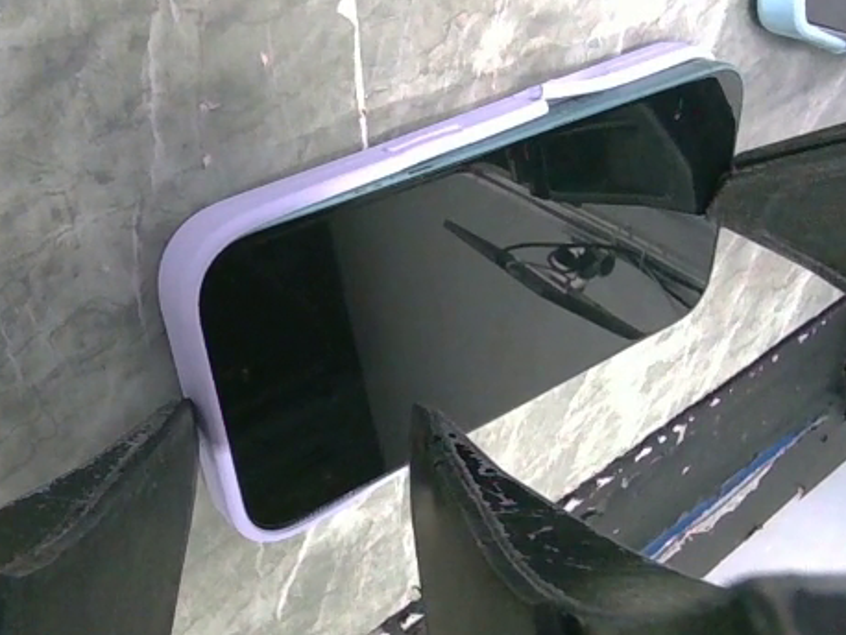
if the hand moves 6.6 cm straight ahead, does it still fall short of the lilac case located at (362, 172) Answer: No.
Would the gripper have to move left or right to meet the lilac case? Answer: Right.
What's the camera's distance to the phone located at (449, 266)? Give it in cm. Answer: 16.9 cm.
Estimate how far the phone located at (449, 266) sits to the left or right of the gripper tips. Give it in cm. Answer: Right: 3.0 cm.
